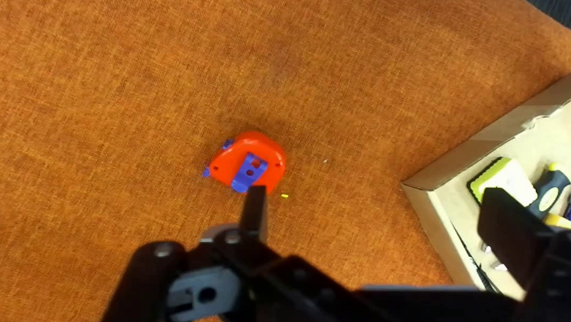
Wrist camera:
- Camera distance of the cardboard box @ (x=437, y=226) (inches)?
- about 14.1 inches
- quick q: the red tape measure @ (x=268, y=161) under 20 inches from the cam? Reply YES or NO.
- YES
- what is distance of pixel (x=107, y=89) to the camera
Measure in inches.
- about 13.5 inches
